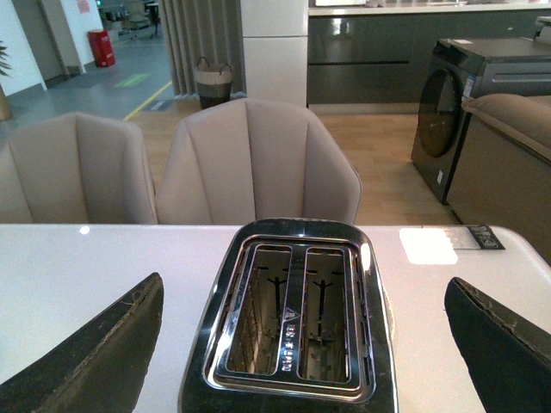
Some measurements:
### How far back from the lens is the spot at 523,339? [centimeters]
Depth: 7.3 centimeters.

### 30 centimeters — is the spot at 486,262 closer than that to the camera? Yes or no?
No.

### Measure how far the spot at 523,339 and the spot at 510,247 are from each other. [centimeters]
Estimated: 68.8 centimeters.

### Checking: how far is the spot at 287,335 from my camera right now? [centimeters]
Around 25.7 centimeters.

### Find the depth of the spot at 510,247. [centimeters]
It's about 63.8 centimeters away.

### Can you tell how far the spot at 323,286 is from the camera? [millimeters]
That's 370 millimeters.

